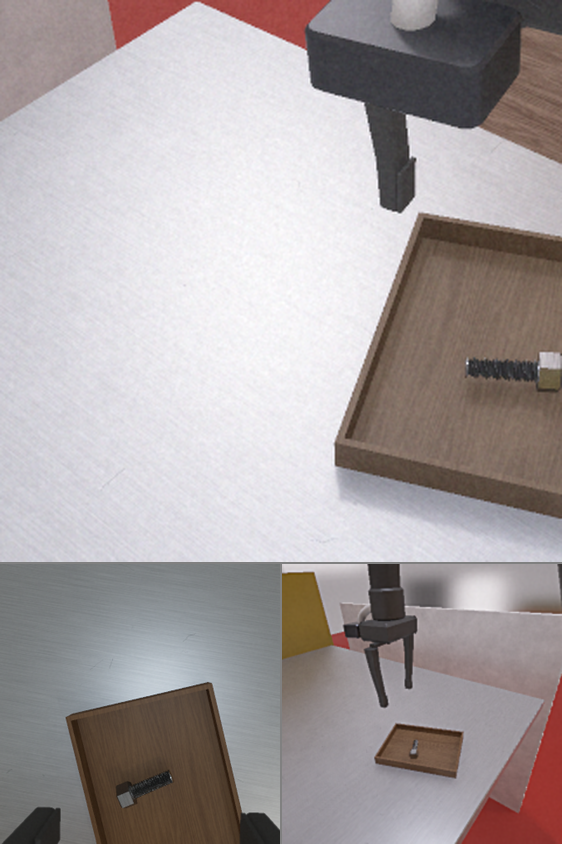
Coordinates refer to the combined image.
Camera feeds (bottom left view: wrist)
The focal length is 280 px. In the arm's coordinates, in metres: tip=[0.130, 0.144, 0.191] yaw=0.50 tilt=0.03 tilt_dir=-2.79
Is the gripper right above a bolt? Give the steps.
Bolt: at (141, 788)
Where the gripper would land: (154, 742)
Gap right in the picture ≈ -0.009 m
Gap up in the picture ≈ -0.036 m
Picture right, in the arm's axes = (cos(yaw), sin(yaw)) = (cos(0.50), sin(0.50)) = (0.878, 0.479)
Picture up, in the arm's axes = (-sin(yaw), cos(yaw)) = (-0.479, 0.878)
Move = gap right × picture right + gap up × picture up = -0.009 × (0.878, 0.479) + (-0.036) × (-0.479, 0.878) = (0.009, -0.036) m
New position = tip + move = (0.130, 0.144) + (0.009, -0.036) = (0.139, 0.108) m
Length of the move = √(0.009² + (-0.036)²) = 0.037 m
Lined up (within 0.02 m)? 0.037 ≥ 0.02, so no
